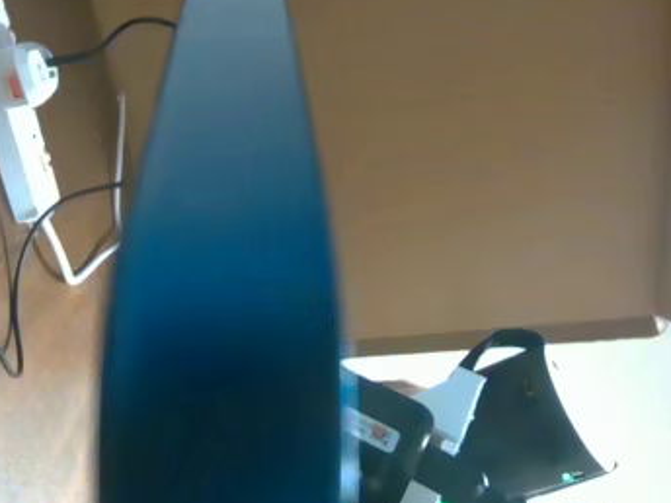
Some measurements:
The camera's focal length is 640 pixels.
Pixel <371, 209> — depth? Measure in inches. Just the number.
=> 37.0
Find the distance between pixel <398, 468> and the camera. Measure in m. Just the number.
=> 0.205
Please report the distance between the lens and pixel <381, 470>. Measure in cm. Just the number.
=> 20.6
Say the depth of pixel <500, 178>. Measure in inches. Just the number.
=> 36.9
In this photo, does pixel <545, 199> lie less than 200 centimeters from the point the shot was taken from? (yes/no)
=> yes
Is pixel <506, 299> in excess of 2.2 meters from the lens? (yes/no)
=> no
